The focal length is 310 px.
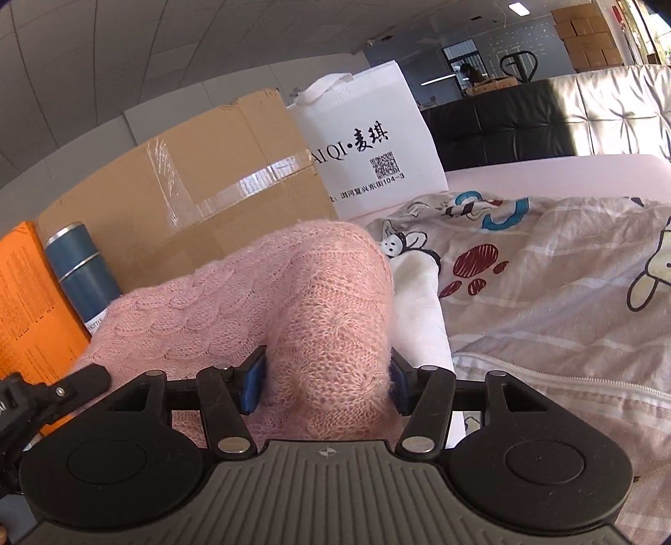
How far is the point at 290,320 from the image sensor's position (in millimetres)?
121

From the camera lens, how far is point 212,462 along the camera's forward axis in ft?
0.17

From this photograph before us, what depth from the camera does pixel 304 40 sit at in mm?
3605

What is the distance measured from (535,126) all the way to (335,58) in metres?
4.94

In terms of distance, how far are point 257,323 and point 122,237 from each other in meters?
0.33

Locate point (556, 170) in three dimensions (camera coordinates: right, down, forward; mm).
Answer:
(403, -189, 410)

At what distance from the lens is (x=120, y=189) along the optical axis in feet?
1.14

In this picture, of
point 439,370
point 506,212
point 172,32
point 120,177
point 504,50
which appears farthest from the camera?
point 504,50

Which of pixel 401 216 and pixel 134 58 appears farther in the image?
pixel 134 58

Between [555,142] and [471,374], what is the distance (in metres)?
1.40

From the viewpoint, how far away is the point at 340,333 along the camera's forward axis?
112mm

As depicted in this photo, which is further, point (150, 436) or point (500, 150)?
point (500, 150)

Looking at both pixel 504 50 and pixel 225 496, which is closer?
pixel 225 496

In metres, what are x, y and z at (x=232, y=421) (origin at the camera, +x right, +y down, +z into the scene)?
(-0.022, 0.033, 0.066)

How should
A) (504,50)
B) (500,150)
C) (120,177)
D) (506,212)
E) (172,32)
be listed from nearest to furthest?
(506,212) < (120,177) < (500,150) < (172,32) < (504,50)

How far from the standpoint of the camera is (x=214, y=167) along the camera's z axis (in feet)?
1.31

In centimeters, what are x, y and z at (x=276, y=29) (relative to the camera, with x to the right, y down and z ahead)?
(-60.0, -309.2, 293.4)

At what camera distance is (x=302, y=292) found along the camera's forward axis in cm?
12.5

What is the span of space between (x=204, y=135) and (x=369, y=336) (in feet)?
1.31

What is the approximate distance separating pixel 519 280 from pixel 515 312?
3.3 centimetres

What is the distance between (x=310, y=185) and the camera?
456 millimetres

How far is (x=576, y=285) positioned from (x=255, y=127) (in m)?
0.43

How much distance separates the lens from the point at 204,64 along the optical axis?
3072mm
